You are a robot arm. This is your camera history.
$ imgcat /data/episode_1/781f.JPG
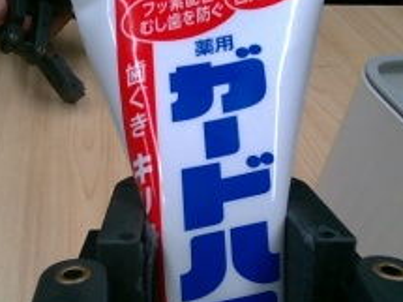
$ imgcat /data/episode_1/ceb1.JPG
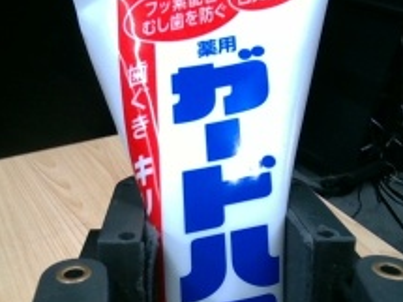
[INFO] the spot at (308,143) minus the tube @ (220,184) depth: 156.9 centimetres.
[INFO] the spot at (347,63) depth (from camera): 145.0 centimetres.
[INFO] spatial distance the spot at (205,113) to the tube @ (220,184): 1.4 centimetres.
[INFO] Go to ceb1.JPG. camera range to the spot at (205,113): 7.6 centimetres.
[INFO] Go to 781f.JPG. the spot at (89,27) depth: 7.7 centimetres.
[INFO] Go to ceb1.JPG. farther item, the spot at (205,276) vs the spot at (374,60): The spot at (374,60).
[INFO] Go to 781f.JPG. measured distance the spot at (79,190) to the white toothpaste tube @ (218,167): 21.6 centimetres.
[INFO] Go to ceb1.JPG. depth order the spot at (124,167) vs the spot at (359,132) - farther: The spot at (359,132).
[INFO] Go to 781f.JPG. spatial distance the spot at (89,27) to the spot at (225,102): 2.9 centimetres.
